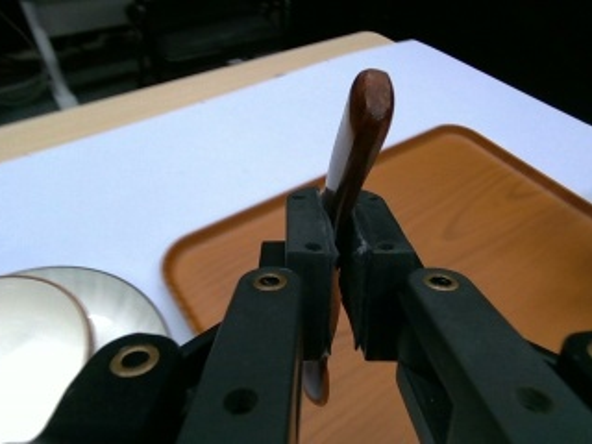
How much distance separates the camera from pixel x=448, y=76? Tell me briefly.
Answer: The camera is 0.59 meters from pixel x=448, y=76.
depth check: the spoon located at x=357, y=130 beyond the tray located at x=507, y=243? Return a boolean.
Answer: False
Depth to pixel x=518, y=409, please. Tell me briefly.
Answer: 0.05 meters, roughly.
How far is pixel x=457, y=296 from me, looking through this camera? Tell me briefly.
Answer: 0.07 meters, roughly.
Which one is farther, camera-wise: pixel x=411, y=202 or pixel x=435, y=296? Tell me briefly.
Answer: Pixel x=411, y=202 is more distant.
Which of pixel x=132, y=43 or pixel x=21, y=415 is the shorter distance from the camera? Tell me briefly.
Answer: Pixel x=21, y=415, I think.
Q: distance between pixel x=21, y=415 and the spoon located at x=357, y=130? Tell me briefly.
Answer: I'd say 0.26 meters.
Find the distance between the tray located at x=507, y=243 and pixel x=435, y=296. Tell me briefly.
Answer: About 0.34 meters apart.
